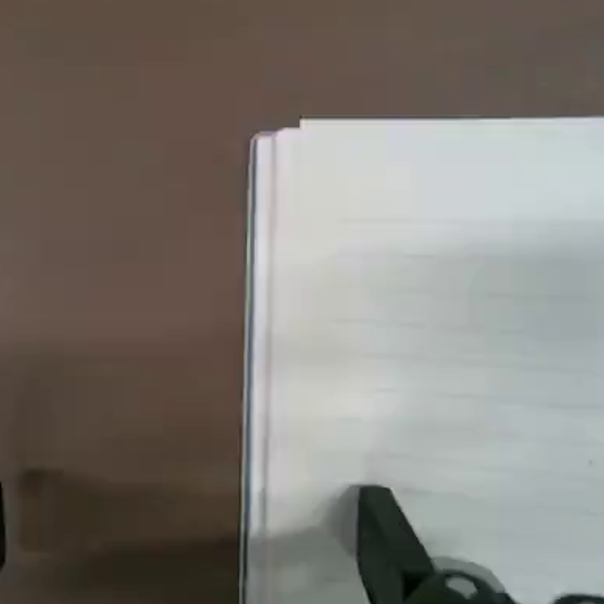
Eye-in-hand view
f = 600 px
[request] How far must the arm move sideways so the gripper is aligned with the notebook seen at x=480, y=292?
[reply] 2.7 in to the right, approximately.
